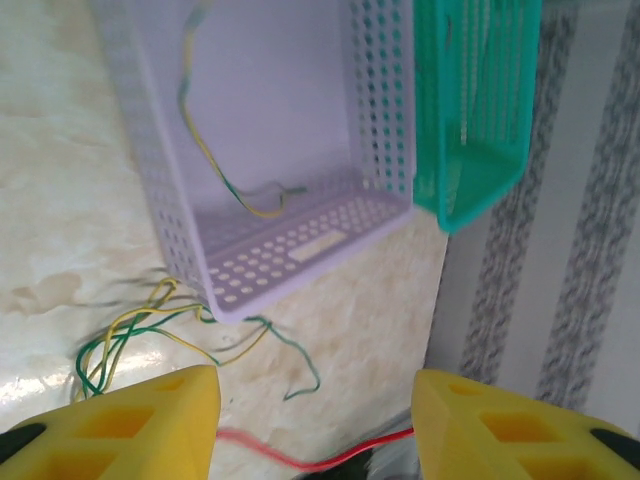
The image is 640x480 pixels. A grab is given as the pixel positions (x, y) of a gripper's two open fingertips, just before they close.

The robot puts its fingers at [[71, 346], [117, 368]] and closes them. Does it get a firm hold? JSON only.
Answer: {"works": true}

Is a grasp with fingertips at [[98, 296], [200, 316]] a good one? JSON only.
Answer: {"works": false, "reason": "blocked"}

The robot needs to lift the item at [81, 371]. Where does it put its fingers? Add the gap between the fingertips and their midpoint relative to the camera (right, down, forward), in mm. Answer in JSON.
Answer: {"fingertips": [[101, 300], [146, 347]], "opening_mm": 57, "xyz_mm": [-143, 62, 298]}

